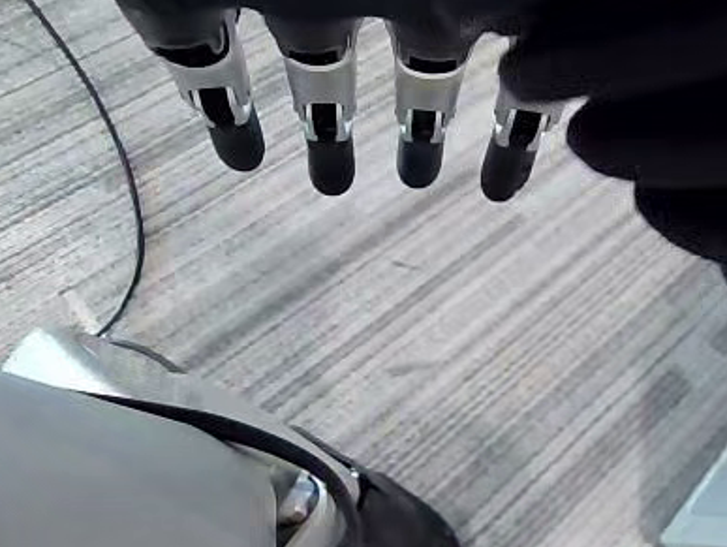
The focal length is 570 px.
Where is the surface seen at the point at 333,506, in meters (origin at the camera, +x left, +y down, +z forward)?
(0.016, 0.132, 0.327)

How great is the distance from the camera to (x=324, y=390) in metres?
0.502

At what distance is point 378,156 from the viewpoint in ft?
1.906

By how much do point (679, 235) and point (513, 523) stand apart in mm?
443

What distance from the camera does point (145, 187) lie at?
0.551m

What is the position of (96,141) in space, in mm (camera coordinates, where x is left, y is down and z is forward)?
(240, -120, 562)

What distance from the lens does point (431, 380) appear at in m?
0.509

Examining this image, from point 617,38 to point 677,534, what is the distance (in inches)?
19.66

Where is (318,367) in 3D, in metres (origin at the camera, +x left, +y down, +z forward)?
(0.038, 0.082, 0.508)

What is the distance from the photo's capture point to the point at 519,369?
51.7 centimetres

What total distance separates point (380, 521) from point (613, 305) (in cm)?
30.4

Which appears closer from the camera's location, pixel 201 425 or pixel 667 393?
pixel 201 425

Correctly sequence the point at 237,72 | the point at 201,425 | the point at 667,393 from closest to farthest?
the point at 237,72, the point at 201,425, the point at 667,393

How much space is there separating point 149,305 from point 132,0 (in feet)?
1.518

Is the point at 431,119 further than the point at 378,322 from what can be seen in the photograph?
No

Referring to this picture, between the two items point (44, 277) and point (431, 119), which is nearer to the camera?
point (431, 119)

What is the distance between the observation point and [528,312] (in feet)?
1.758

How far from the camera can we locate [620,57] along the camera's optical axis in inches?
3.04

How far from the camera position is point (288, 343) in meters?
0.513

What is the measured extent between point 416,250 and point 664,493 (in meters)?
0.321

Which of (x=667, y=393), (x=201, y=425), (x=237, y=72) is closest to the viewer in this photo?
(x=237, y=72)

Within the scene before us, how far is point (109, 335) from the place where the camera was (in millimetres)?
508

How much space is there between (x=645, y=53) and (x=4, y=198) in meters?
0.576
